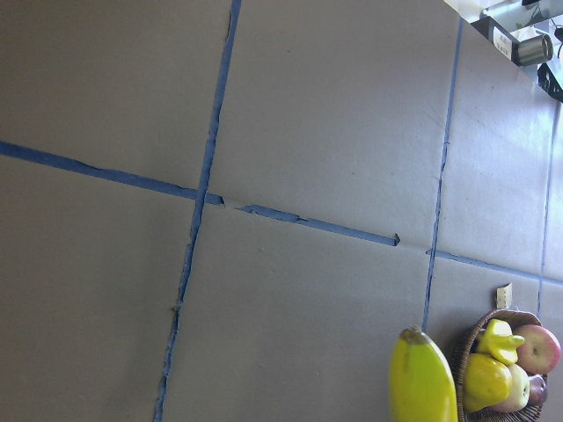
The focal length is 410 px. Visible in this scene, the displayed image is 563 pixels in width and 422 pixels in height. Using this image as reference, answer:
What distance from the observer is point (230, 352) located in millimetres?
417

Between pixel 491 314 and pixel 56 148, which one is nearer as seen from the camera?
pixel 56 148

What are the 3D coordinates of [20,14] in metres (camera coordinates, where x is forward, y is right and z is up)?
(0.311, -0.200, 0.153)

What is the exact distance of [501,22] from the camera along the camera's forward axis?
864 millimetres

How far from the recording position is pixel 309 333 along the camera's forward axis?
480mm

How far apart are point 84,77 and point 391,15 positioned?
428mm

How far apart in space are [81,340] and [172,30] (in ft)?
0.943

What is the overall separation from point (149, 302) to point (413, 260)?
1.276 ft

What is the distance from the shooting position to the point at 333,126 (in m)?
0.506

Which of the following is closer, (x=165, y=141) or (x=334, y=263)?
(x=165, y=141)

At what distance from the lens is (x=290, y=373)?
46.4cm

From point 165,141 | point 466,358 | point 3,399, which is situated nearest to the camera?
point 3,399

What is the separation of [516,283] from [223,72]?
27.61 inches

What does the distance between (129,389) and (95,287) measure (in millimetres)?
96

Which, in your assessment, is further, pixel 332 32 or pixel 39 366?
pixel 332 32

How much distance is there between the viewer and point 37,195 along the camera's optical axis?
317mm

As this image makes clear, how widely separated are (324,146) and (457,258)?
0.333 m

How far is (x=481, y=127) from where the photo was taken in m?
0.717

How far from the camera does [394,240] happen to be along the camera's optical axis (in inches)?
22.62

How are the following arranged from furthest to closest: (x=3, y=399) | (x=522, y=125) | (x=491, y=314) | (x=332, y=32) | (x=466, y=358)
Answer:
1. (x=522, y=125)
2. (x=491, y=314)
3. (x=466, y=358)
4. (x=332, y=32)
5. (x=3, y=399)

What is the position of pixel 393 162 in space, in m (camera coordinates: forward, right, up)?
(0.574, 0.157, 0.072)

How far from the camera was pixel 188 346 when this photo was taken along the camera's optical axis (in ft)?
1.281

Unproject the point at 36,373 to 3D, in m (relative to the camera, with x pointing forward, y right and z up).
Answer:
(0.315, -0.190, -0.124)
